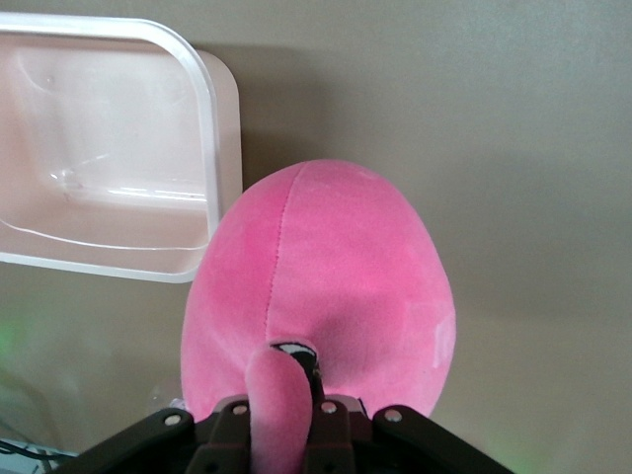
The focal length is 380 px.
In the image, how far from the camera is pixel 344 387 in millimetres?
152

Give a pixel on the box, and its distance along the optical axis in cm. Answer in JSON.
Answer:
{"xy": [211, 128], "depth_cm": 30.6}

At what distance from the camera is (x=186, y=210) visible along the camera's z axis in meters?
0.492

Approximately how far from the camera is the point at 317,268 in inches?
6.64

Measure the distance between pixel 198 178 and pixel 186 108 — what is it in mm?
84

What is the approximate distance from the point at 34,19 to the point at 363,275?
32.8 cm

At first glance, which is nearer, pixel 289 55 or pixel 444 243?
pixel 289 55

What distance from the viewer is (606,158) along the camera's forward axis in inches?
15.99

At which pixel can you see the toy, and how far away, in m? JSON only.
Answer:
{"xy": [326, 286], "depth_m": 0.166}

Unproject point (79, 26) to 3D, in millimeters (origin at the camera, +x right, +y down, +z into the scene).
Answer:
(-182, -162, 289)

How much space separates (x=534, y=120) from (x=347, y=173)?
0.308 metres

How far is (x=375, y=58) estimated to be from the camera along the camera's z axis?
39.9 centimetres

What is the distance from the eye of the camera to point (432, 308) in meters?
0.187

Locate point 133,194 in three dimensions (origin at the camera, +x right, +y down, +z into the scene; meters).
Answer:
(-0.245, -0.059, 0.505)

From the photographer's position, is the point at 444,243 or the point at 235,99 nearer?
the point at 235,99

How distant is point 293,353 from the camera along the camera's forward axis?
138 millimetres

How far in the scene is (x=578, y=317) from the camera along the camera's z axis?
0.495 meters

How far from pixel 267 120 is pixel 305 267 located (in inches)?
12.50

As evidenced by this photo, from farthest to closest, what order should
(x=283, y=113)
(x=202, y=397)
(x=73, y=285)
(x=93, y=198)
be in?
(x=73, y=285), (x=93, y=198), (x=283, y=113), (x=202, y=397)
